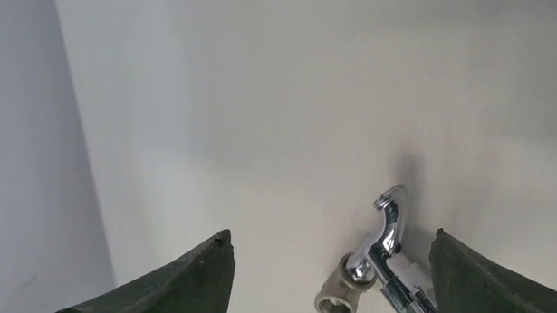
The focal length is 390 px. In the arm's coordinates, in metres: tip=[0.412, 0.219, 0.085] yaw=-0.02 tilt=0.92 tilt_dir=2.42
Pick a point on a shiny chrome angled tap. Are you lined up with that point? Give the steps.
Shiny chrome angled tap: at (378, 261)
Going straight down, the gripper lands at: (444, 188)
Error right in the picture ≈ -0.024 m
Error up in the picture ≈ -0.043 m
Picture right, in the arm's axes = (cos(yaw), sin(yaw)) = (cos(-0.02), sin(-0.02)) = (1.000, -0.020)
Picture up, in the arm's axes = (-sin(yaw), cos(yaw)) = (0.020, 1.000)
Move = error right × picture right + error up × picture up = -0.024 × (1.000, -0.020) + (-0.043) × (0.020, 1.000) = (-0.025, -0.043) m
Goal = tip + move = (0.412, 0.219) + (-0.025, -0.043) = (0.387, 0.176) m
Length of the move = √((-0.025)² + (-0.043)²) = 0.050 m
Lined up (within 0.02 m)? 0.050 ≥ 0.02, so no
